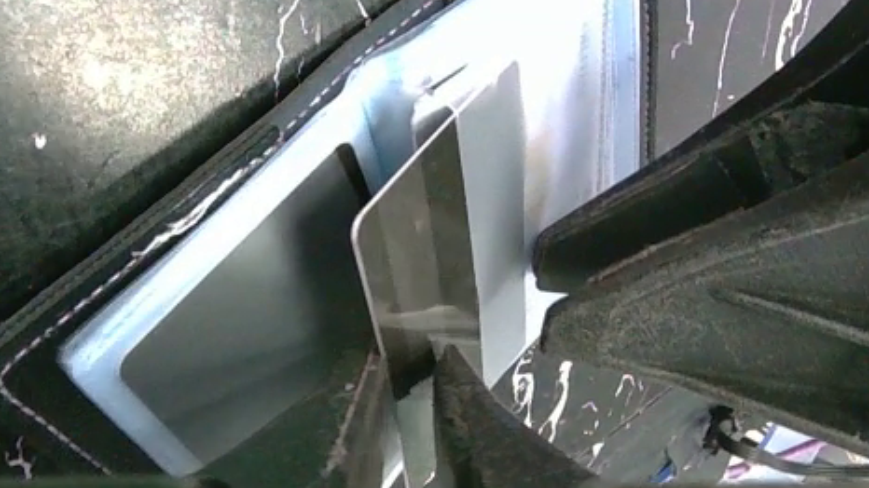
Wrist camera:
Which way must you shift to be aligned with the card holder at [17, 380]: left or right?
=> That's left.
